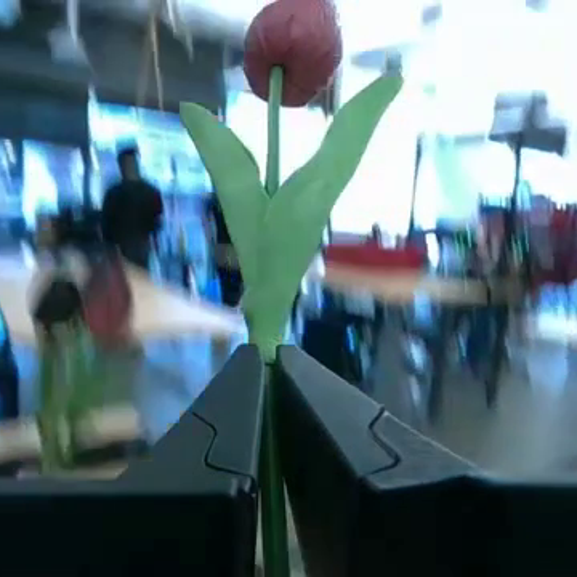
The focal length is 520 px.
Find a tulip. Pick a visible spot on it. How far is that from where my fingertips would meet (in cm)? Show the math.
Where the fingertips would meet: pixel (279, 373), depth ≈ 10.9 cm
Tulip: pixel (294, 50), depth ≈ 13.4 cm
Forward = object depth - fingertip depth = 13.4 - 10.9 = 2.5 cm
Right of the fingertips ≈ 0.6 cm
Down from the fingertips ≈ -7.9 cm
Distance = √(forward² + right² + down²) = √(2.5² + 0.6² + (-7.9)²) = 8.3 cm
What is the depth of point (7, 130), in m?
4.565
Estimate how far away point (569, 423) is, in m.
3.189
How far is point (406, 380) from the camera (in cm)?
334.0
